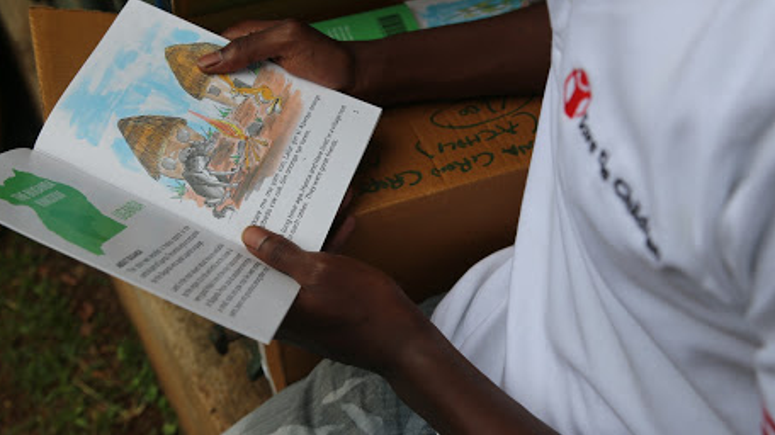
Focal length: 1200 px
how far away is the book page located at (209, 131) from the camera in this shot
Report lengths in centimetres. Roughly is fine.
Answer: 69 centimetres.
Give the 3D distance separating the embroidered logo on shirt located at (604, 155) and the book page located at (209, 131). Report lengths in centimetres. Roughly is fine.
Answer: 25 centimetres.
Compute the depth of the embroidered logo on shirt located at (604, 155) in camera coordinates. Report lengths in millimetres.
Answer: 526 millimetres.
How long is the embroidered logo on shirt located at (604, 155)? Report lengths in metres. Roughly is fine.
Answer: 0.09 metres.
